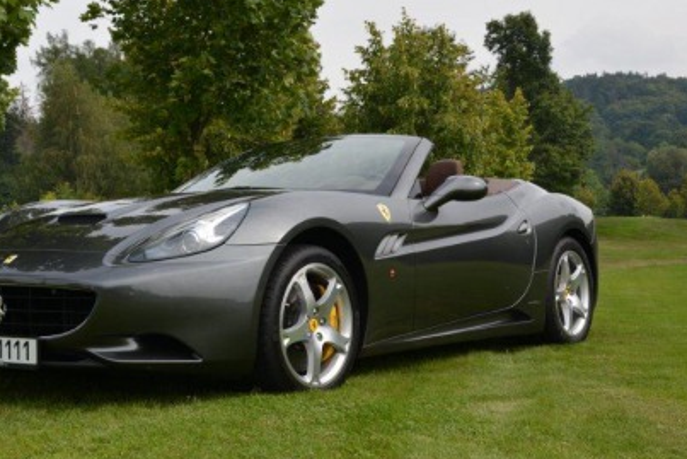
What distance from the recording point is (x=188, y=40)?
39.6 ft

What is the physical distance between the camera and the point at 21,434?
4.06 meters

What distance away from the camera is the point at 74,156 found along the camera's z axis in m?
69.9

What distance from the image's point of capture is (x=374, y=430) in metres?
4.15

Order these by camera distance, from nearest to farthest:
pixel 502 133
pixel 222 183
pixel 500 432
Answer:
pixel 500 432 → pixel 222 183 → pixel 502 133

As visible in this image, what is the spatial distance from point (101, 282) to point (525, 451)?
1.98 meters

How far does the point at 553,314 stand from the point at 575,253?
649mm

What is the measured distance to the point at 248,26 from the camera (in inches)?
473

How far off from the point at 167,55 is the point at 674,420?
9.01 metres

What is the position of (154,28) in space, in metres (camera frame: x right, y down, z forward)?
(-2.29, -2.43, 12.42)

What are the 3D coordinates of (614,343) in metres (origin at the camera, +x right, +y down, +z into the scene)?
(1.95, 0.82, 7.65)

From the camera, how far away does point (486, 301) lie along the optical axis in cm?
667

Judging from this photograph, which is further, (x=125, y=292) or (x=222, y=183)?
(x=222, y=183)

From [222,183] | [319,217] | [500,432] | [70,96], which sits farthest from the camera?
[70,96]

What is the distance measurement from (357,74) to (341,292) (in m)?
24.6

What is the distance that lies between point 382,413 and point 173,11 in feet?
28.5

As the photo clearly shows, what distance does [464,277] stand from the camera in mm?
6397

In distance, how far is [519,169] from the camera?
43.1 m

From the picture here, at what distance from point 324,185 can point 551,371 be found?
1.68 m

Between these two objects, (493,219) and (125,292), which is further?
(493,219)

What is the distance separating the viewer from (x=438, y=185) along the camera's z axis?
647cm

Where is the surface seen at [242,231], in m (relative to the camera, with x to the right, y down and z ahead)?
(-0.48, 0.01, 4.99)

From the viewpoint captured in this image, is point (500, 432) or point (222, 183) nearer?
point (500, 432)
